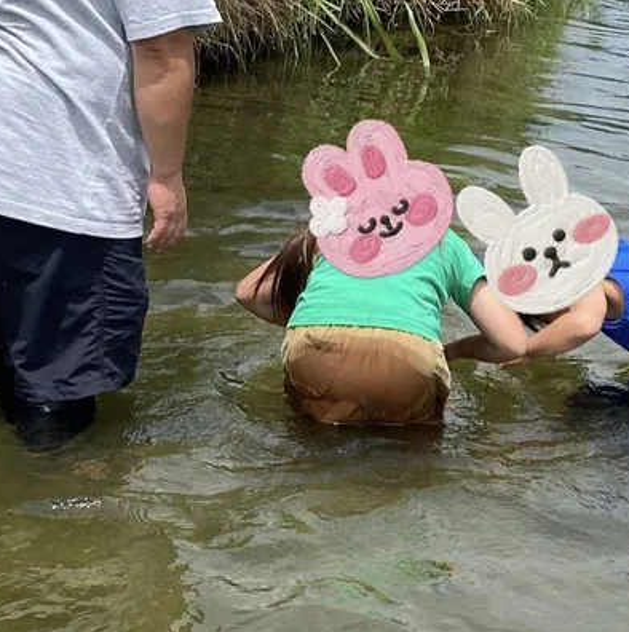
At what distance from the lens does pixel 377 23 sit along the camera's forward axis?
816 cm

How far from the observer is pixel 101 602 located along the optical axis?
298 centimetres

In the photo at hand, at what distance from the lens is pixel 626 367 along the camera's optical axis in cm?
457

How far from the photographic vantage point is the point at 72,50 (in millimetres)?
3046

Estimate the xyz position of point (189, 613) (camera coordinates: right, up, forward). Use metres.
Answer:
(-0.27, -0.64, 2.93)

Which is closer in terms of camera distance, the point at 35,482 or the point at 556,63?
the point at 35,482

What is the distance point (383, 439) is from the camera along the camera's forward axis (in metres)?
3.85

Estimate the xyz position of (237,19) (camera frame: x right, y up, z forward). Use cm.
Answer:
(-45, 173, 792)

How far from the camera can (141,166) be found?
322cm

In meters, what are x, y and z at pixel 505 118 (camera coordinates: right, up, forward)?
(1.08, 1.12, 7.65)

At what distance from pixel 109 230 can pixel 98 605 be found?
85cm

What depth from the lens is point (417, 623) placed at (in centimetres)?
288

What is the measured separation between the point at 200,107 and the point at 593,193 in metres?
2.36

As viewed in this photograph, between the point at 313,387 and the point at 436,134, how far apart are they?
3.76 m

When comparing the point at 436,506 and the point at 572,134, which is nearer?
the point at 436,506

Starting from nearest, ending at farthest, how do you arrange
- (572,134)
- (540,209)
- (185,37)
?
(185,37)
(540,209)
(572,134)

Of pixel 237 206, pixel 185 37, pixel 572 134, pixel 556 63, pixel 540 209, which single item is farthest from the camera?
pixel 556 63

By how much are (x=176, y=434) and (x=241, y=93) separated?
4.29 meters

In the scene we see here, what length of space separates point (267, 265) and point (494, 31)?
6149 millimetres

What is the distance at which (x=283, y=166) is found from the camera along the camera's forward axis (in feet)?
21.6

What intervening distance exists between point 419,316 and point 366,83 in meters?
4.91

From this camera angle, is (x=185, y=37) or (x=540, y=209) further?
(x=540, y=209)

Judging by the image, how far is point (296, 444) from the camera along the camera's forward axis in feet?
12.6
